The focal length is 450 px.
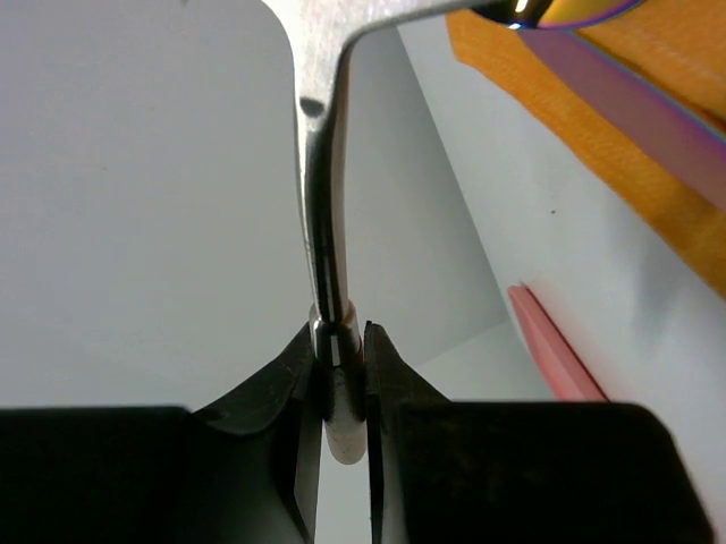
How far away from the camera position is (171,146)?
414mm

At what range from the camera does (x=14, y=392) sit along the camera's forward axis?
0.578m

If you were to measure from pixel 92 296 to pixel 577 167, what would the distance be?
20.93 inches

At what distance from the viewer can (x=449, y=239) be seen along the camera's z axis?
64.9cm

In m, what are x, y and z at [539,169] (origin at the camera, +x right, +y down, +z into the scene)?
(0.078, -0.047, 0.200)

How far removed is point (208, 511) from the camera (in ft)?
0.154

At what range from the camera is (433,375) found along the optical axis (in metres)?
0.889

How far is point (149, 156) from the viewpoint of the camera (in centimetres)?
41.3

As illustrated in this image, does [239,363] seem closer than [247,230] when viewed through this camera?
No

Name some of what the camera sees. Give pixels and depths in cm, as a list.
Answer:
- spatula (323, 170): 7.9 cm

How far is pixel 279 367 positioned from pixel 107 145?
1.272 ft

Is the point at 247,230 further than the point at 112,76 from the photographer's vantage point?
Yes

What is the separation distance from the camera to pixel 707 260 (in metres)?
0.102

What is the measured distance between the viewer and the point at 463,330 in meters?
0.865

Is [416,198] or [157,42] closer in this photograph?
[157,42]

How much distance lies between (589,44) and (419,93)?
1.228ft

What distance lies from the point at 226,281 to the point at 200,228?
94 millimetres

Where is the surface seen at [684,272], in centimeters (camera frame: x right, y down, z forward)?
(9.2, 0.0, 12.7)
